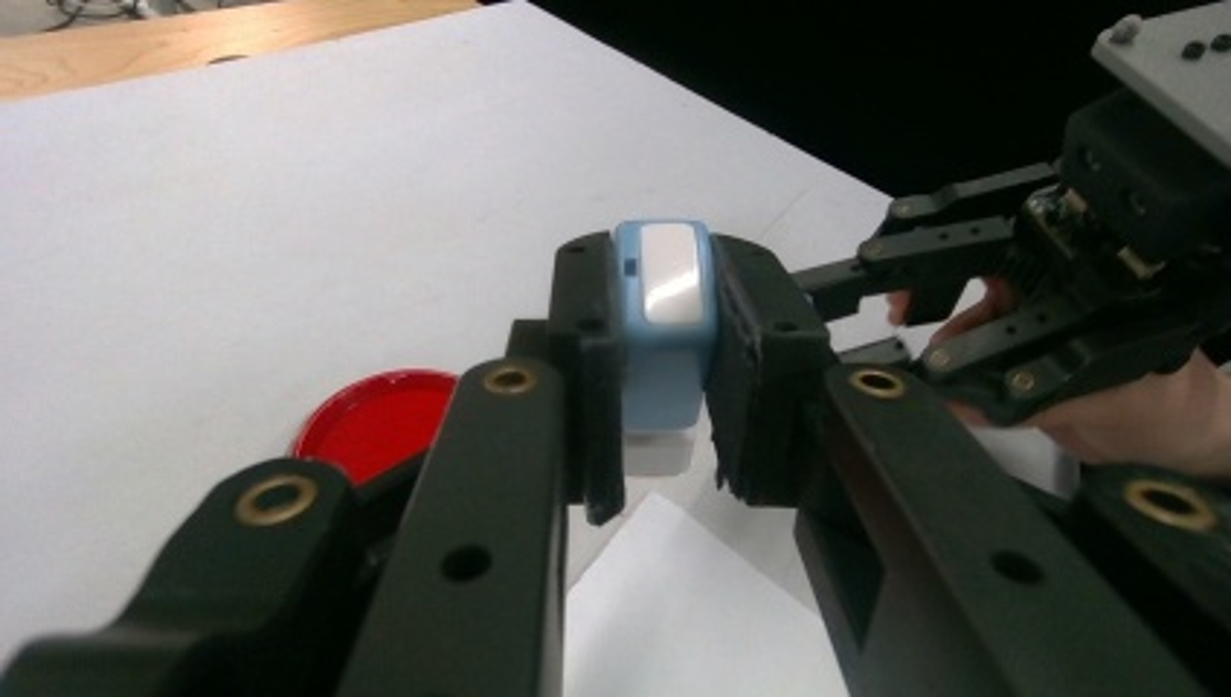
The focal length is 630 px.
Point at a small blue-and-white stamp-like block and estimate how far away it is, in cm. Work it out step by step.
Position in the image: (663, 257)
Opposite edges: (662, 222), (674, 428)
Size in the image = √((674 - 662)² + (428 - 222)²) = 206 px
True size ≈ 3.6 cm
Depth = focal length × true size / size in the image = 630 × 3.6 / 206 = 11.0 cm
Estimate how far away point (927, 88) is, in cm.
62.3
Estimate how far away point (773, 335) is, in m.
0.081
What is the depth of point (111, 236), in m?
0.244
